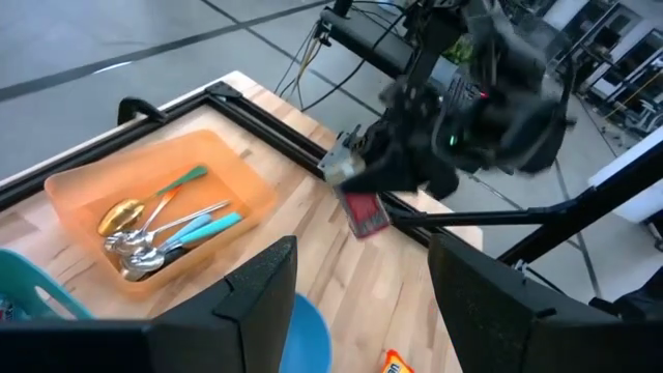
**With the gripper opened to 50 cm, will the orange tray @ 135,172 fit between the fingers?**
yep

**What distance is the orange tray @ 135,172 from the camera at? Reply in plain English.**
The orange tray @ 135,172 lies at roughly 51.6 cm from the camera.

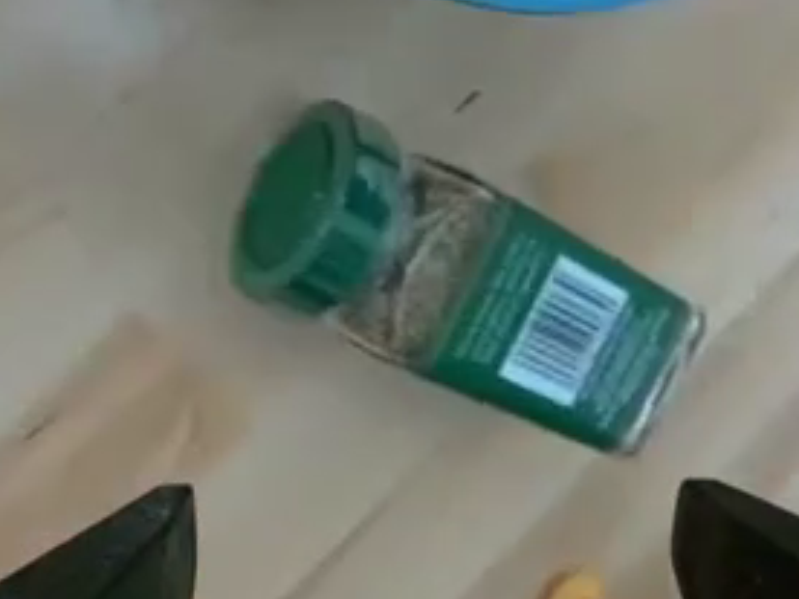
**With the gripper opened to 6.6 cm, will the spice jar @ 386,244 fit between the fingers?**
yep

**What distance is the spice jar @ 386,244 from the camera at? Reply in plain English.**
The spice jar @ 386,244 lies at roughly 18.5 cm from the camera.

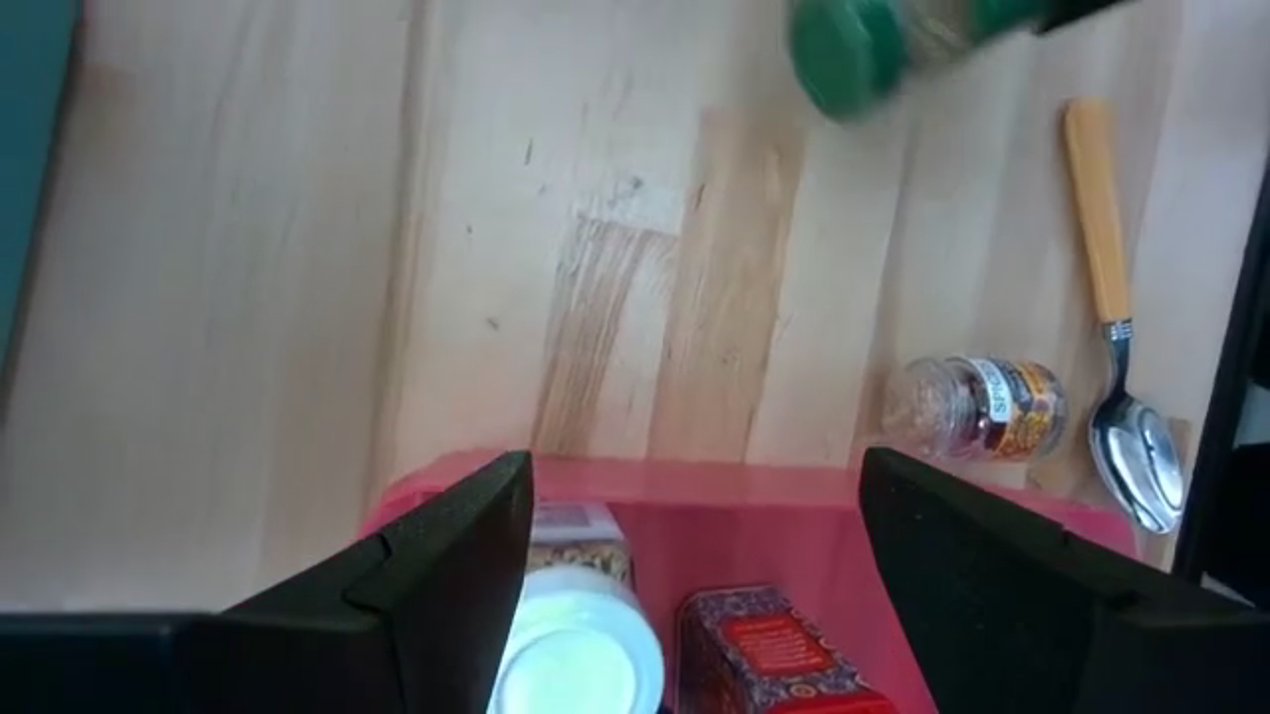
**What distance is the spice jar @ 977,409 from the camera at? Reply in plain English.**
The spice jar @ 977,409 lies at roughly 23.3 cm from the camera.

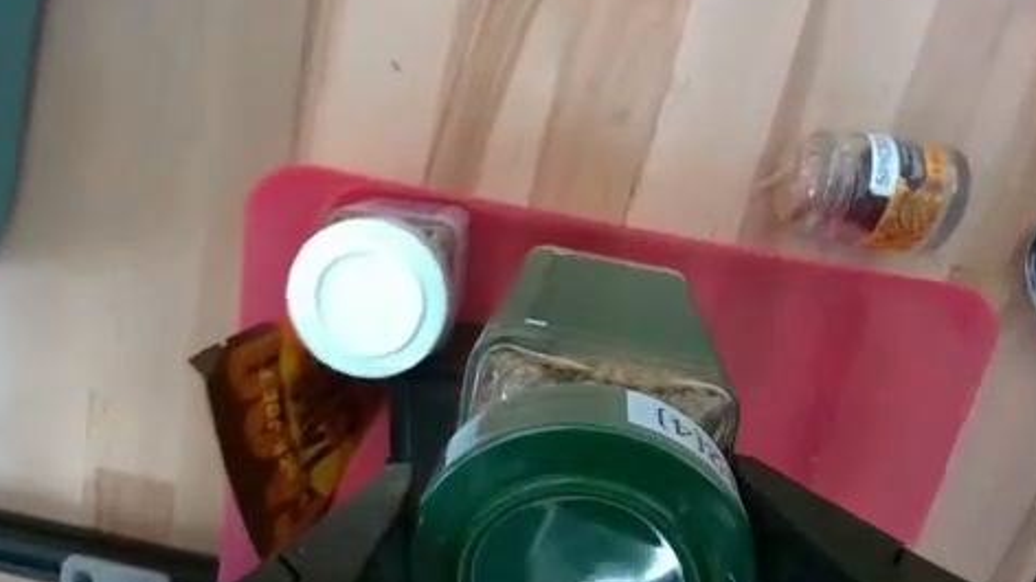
**What distance is the green-capped jar @ 584,539 from the camera at? Reply in plain English.**
The green-capped jar @ 584,539 lies at roughly 8.4 cm from the camera.

